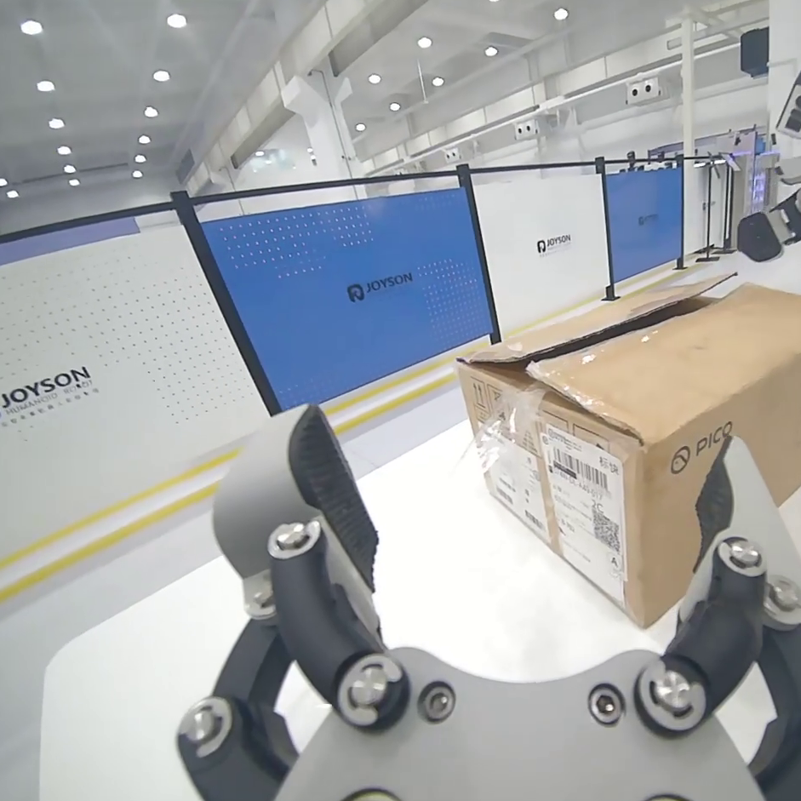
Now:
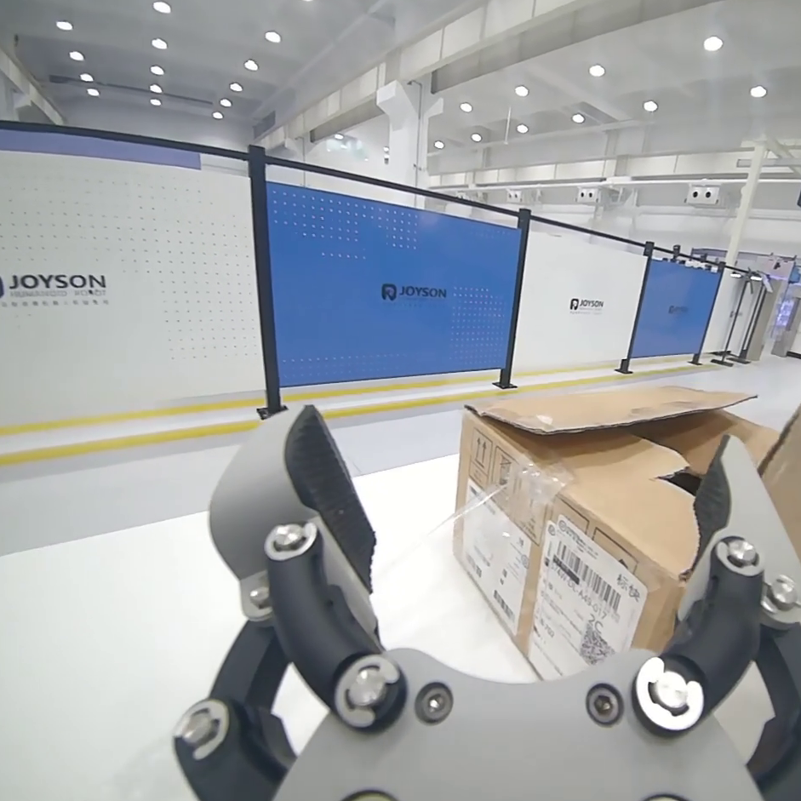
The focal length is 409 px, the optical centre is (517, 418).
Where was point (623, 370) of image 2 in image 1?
[610, 298]
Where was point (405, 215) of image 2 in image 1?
[352, 210]
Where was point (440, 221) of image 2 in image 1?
[386, 205]
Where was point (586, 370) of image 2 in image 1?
[573, 309]
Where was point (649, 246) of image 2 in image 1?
[599, 162]
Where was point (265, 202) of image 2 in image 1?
[207, 244]
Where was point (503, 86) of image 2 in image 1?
[404, 43]
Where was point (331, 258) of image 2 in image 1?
[290, 278]
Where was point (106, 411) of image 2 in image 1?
[137, 490]
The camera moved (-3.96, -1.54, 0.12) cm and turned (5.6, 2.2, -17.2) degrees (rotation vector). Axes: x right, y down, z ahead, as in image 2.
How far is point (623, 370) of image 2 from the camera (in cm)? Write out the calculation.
In image 1: (610, 298)
Lens distortion: small
Without the rotation = (610, 298) rotated by (-5.6, -2.2, 17.2) degrees = (617, 370)
Shift in x = 617 - 623 = -6 px, too small to triangulate
Depth by eye: about 385.9 cm
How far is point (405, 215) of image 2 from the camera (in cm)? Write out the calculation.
In image 1: (352, 210)
Lens distortion: small
Without the rotation = (352, 210) rotated by (-5.6, -2.2, 17.2) degrees = (403, 216)
Shift in x = 403 - 405 = -2 px, too small to triangulate
Depth by eye: about 211.4 cm
